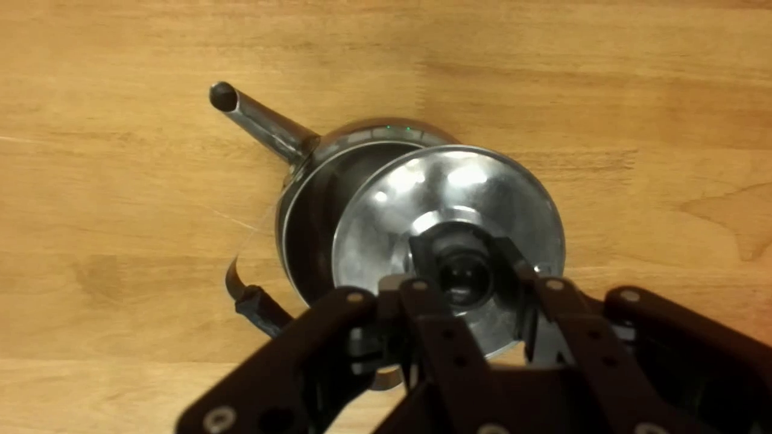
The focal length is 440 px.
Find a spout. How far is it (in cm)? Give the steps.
Pixel: (265, 122)
Opposite edges: (251, 136), (268, 107)
Size in the image = sqrt((268 - 251)^2 + (136 - 107)^2) = 34 px
True size ≈ 1.5 cm
Depth = focal length * true size / size in the image = 440 * 1.5 / 34 = 19.4 cm
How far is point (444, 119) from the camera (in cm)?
25.5
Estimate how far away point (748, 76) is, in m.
0.250
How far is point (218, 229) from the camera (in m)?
0.271
